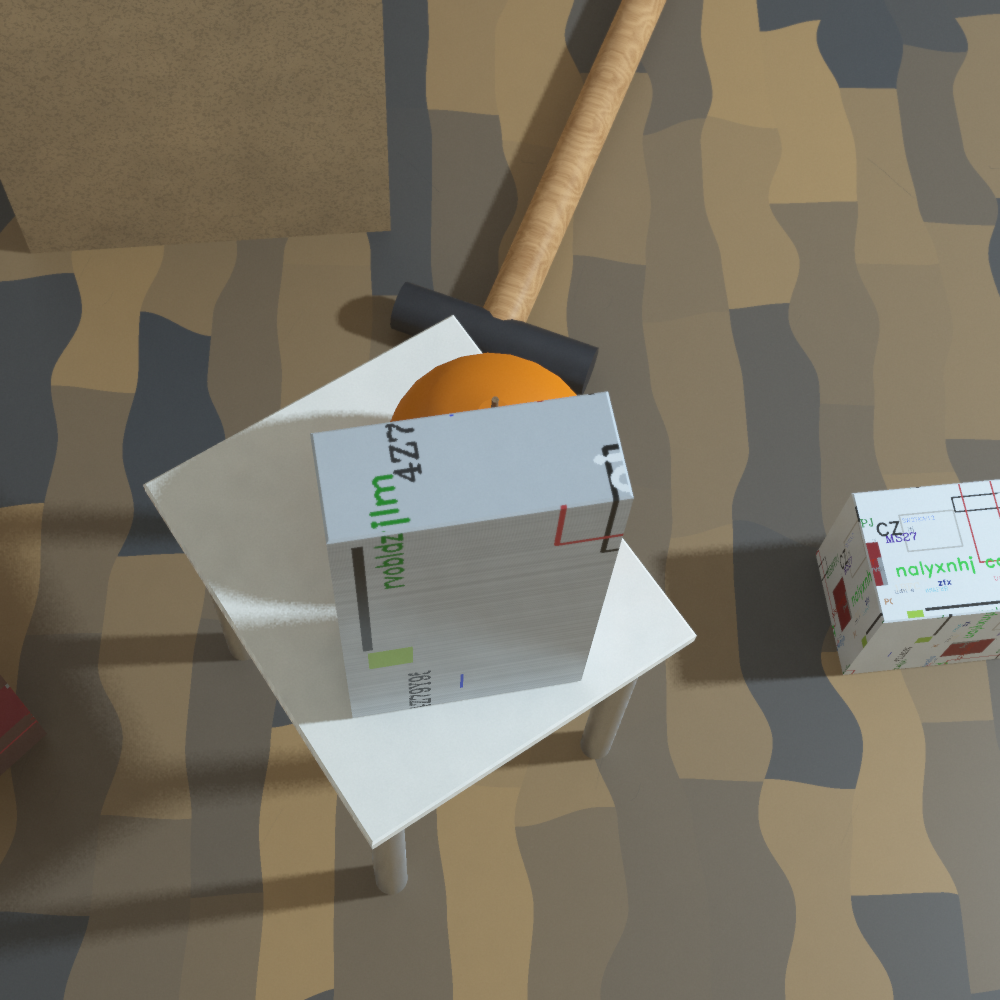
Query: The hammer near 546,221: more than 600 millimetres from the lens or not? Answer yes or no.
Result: yes
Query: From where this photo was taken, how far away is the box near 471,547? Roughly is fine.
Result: 441 millimetres
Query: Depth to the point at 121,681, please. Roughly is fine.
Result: 750 millimetres
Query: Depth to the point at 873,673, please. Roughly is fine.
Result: 769 millimetres
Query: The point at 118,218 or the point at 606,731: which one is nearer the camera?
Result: the point at 606,731
